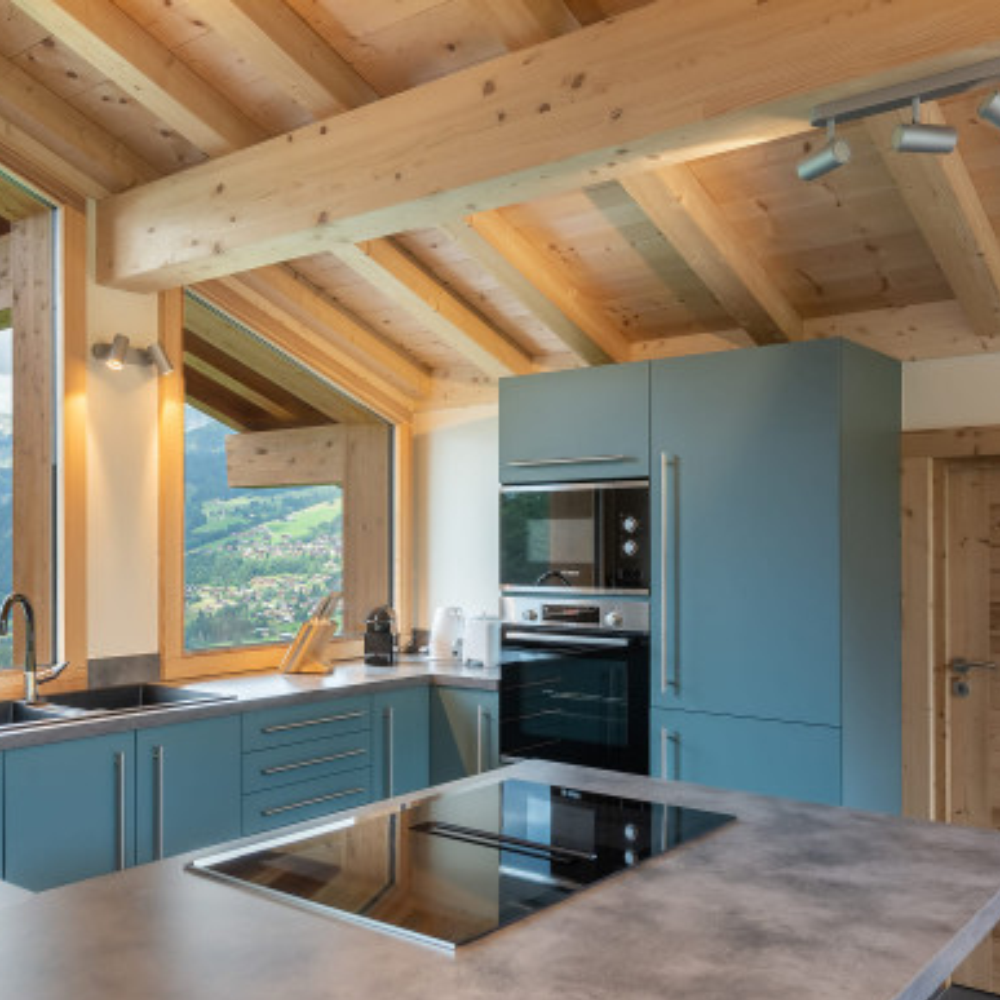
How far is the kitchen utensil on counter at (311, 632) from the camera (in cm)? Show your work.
Opposite edges: (334, 591), (322, 674)
Real size ≈ 32.2 cm
Size in pixels = √((334 - 322)² + (674 - 591)²) = 84 px
Focal length ≈ 1090 px
Depth = focal length × real size / size in pixels = 1090 × 32.2 / 84 = 417.8 cm
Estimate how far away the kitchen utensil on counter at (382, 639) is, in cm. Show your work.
Opposite edges: (379, 606), (381, 666)
Real size ≈ 23.9 cm
Size in pixels = √((381 - 379)² + (666 - 606)²) = 60 px
Depth = focal length × real size / size in pixels = 1090 × 23.9 / 60 = 434.2 cm
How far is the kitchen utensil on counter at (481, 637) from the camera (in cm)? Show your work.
Opposite edges: (482, 614), (482, 667)
Real size ≈ 21.5 cm
Size in pixels = 667 - 614 = 53 px
Depth = focal length × real size / size in pixels = 1090 × 21.5 / 53 = 442.2 cm
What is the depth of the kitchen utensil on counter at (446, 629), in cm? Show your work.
Opposite edges: (450, 605), (443, 660)
Real size ≈ 23.1 cm
Size in pixels = √((450 - 443)² + (660 - 605)²) = 55 px
Depth = focal length × real size / size in pixels = 1090 × 23.1 / 55 = 457.8 cm
